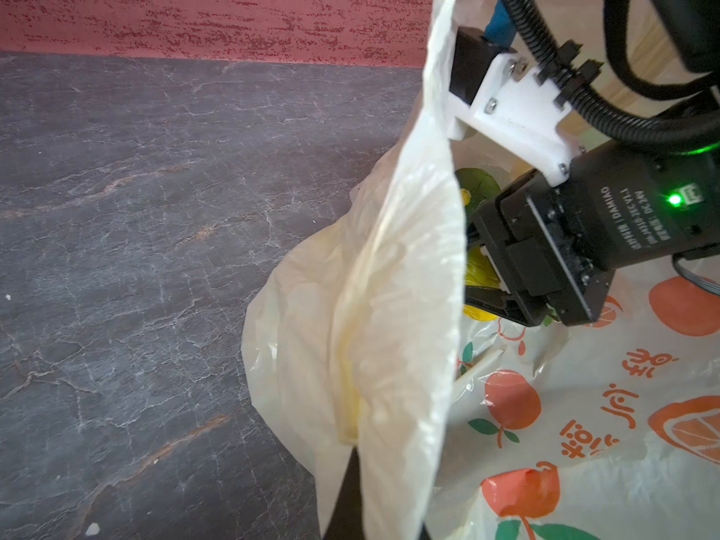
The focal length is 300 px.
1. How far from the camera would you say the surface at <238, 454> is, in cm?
About 21.0 cm from the camera.
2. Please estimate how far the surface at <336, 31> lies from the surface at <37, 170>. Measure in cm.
About 46.4 cm apart.
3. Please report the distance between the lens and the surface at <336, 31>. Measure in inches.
Roughly 21.0 in.
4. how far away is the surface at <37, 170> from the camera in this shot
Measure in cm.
It's roughly 32.5 cm from the lens.
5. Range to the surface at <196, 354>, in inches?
Its depth is about 9.6 in.
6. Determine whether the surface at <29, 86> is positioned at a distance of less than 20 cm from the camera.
No.
